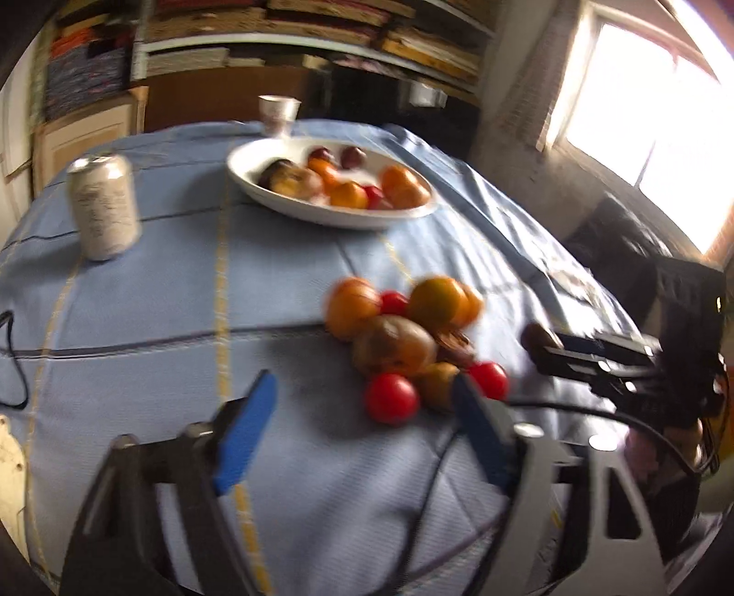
point (168,191) distance from viewpoint: 27.3 cm
point (224,526) depth (from camera): 3.9 cm
Distance (point (351,463), point (421,153)): 66.6 cm
closer to viewer point (421,153) vs point (344,459): point (344,459)
point (387,175) depth (from camera): 33.2 cm
